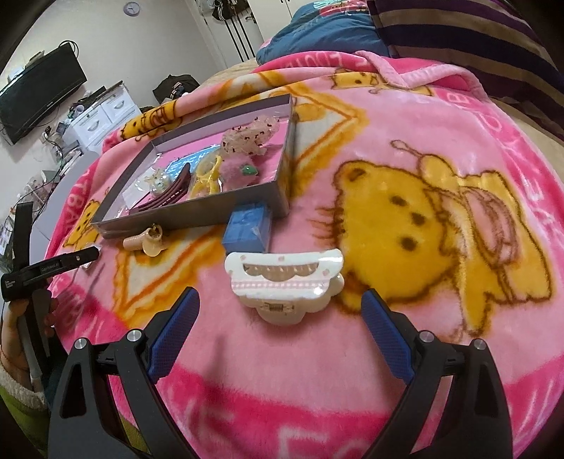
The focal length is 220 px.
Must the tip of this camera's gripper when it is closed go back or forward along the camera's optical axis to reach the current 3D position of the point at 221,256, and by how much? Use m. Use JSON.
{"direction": "forward", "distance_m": 0.048}

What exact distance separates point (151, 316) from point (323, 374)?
0.494 feet

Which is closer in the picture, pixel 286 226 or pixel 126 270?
pixel 286 226

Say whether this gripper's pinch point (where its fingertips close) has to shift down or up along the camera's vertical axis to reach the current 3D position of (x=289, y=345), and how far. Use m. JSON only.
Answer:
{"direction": "down", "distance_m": 0.032}

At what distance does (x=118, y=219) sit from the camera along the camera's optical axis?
0.206m

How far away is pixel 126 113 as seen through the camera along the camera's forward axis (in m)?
1.102

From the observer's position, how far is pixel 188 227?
0.690 ft

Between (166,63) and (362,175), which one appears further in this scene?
(166,63)

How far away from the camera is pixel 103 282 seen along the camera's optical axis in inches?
8.11

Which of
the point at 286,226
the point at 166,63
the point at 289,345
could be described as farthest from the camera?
the point at 166,63

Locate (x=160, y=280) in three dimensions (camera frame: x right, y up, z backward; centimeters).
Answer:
(-11.5, -4.6, -18.1)

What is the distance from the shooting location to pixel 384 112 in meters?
0.246

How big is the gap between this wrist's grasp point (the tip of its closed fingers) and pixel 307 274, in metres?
0.021

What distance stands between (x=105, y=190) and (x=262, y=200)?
488mm

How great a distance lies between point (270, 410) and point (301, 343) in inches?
1.87

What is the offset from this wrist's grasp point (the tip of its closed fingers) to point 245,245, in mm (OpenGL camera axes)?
(-26, 28, -22)

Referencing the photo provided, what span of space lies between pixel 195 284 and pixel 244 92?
0.442 meters

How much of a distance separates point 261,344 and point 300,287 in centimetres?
4.7

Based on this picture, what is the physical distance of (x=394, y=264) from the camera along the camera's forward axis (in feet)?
0.418

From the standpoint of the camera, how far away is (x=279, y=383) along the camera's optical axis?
10.4 cm

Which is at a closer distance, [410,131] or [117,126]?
[410,131]

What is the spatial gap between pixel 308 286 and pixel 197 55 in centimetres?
335.3

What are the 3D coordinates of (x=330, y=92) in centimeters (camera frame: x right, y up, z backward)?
(9.1, 25.8, -33.0)

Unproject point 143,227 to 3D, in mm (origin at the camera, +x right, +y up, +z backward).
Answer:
(-162, 6, -218)

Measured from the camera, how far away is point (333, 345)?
0.364 feet

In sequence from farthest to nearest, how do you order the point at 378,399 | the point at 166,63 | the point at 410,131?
the point at 166,63
the point at 410,131
the point at 378,399

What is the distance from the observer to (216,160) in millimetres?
231
